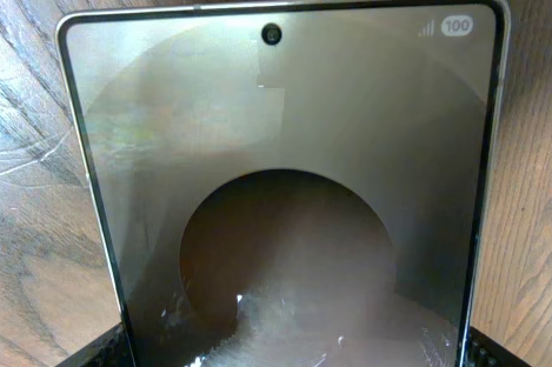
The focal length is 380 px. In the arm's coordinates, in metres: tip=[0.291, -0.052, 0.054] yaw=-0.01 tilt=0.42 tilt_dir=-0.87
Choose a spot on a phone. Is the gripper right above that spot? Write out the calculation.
Phone: pixel (286, 121)
Where the gripper would land: (302, 347)
Offset right in the picture ≈ 0.001 m
Offset up in the picture ≈ 0.053 m
Picture right, in the arm's axes = (cos(yaw), sin(yaw)) = (cos(-0.01), sin(-0.01)) = (1.000, -0.010)
Picture up, in the arm's axes = (-sin(yaw), cos(yaw)) = (0.010, 1.000)
Move = offset right × picture right + offset up × picture up = 0.001 × (1.000, -0.010) + 0.053 × (0.010, 1.000) = (0.002, 0.053) m
Goal = tip + move = (0.291, -0.052) + (0.002, 0.053) = (0.293, 0.001) m
Length of the move = √(0.002² + 0.053²) = 0.053 m
Lined up (within 0.02 m)? 0.053 ≥ 0.02, so no
